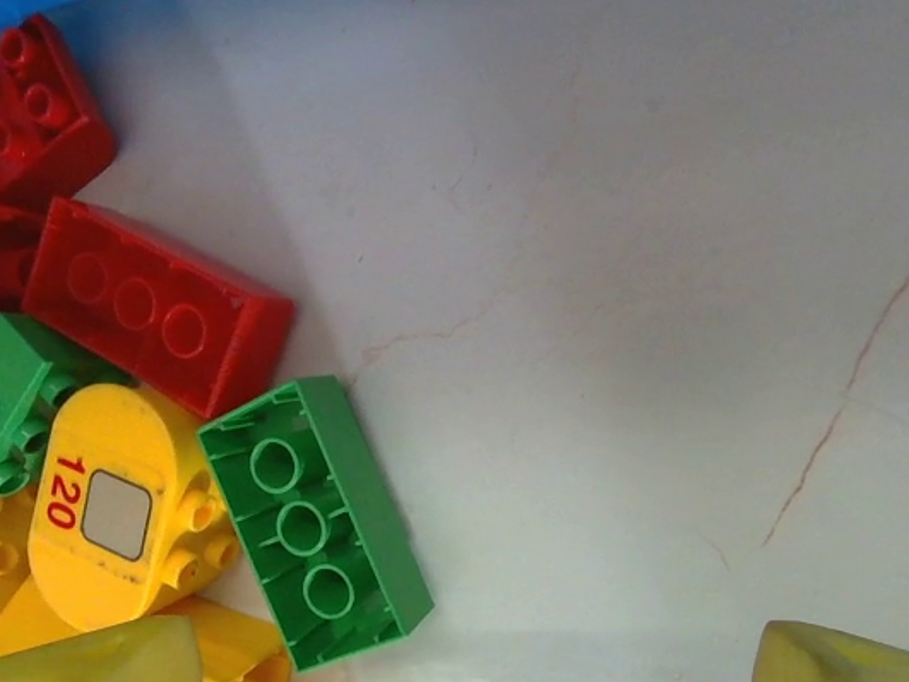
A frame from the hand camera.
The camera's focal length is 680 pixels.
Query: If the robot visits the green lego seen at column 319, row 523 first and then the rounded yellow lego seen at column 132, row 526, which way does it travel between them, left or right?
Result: left
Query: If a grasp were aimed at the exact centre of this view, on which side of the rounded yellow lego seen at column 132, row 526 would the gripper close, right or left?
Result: right
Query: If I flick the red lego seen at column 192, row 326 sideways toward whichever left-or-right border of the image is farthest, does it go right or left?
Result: right
